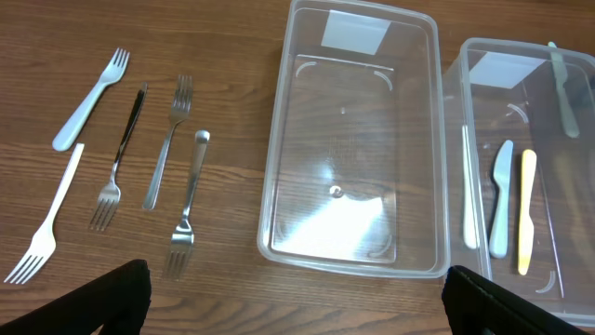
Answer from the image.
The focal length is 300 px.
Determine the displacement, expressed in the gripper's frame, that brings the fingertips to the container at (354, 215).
0.072 m right, 0.153 m down, 0.252 m forward
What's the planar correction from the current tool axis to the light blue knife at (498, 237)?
0.258 m right, 0.178 m down
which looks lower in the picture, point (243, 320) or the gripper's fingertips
point (243, 320)
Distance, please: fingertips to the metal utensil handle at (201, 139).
0.338 m
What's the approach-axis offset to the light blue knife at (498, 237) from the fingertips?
0.238 m
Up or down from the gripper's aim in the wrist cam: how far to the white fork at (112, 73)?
0.008 m up
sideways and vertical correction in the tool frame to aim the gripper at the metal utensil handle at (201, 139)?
0.129 m left, 0.068 m down
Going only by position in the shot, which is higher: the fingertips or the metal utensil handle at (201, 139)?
the metal utensil handle at (201, 139)
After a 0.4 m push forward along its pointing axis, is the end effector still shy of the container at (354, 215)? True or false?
false
